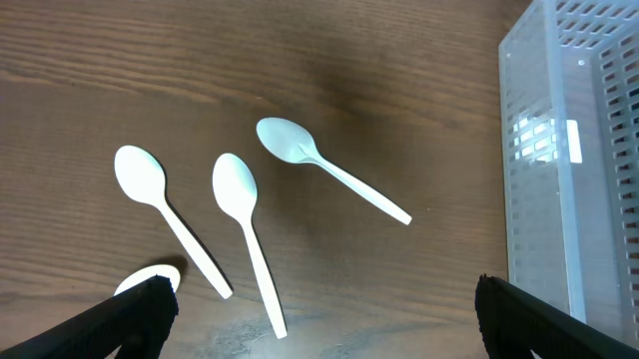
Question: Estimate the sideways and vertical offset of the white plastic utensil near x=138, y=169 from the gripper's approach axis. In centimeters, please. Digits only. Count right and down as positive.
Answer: -16.6, 4.7

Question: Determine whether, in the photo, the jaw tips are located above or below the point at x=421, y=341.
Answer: above

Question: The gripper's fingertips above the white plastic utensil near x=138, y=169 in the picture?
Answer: no

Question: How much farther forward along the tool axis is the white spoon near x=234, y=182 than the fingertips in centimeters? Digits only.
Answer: 19.1

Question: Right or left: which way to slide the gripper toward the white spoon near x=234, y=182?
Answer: left

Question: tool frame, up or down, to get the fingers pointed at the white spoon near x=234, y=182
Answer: down

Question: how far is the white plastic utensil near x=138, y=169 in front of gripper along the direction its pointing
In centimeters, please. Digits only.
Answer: 19.6

